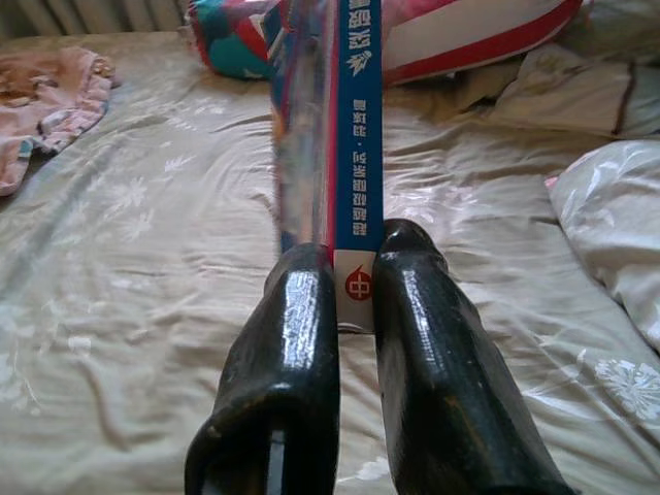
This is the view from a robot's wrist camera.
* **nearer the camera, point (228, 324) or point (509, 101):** point (228, 324)
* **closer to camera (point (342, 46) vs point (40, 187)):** point (342, 46)
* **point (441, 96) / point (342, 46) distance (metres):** 0.847
